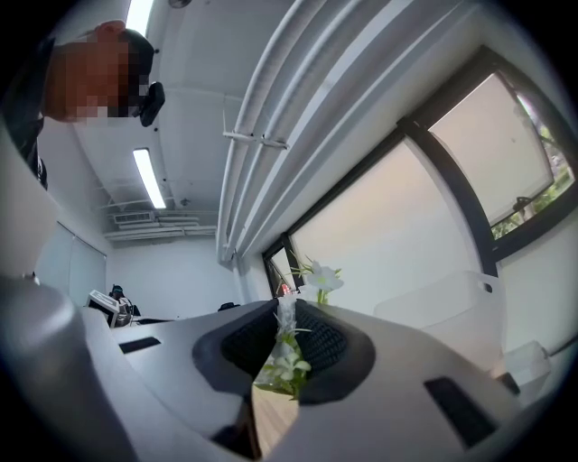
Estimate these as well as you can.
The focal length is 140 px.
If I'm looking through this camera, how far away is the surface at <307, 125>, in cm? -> 72.5 centimetres
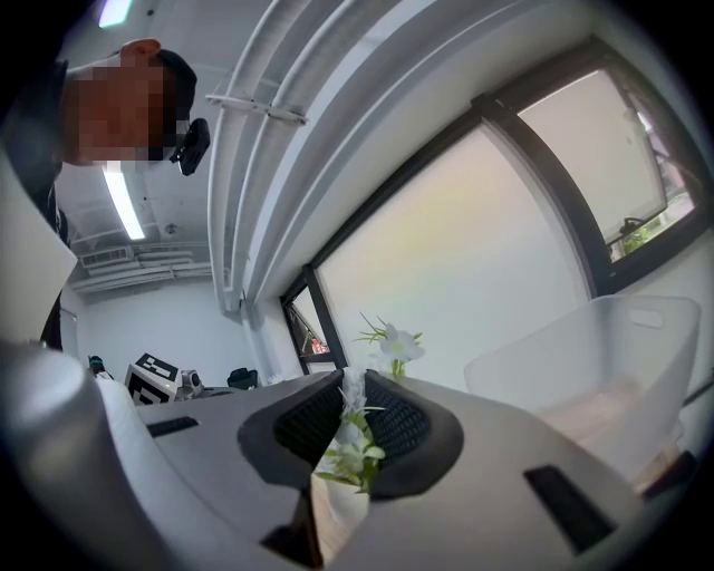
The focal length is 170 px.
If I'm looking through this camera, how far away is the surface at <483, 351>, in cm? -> 63.3 centimetres
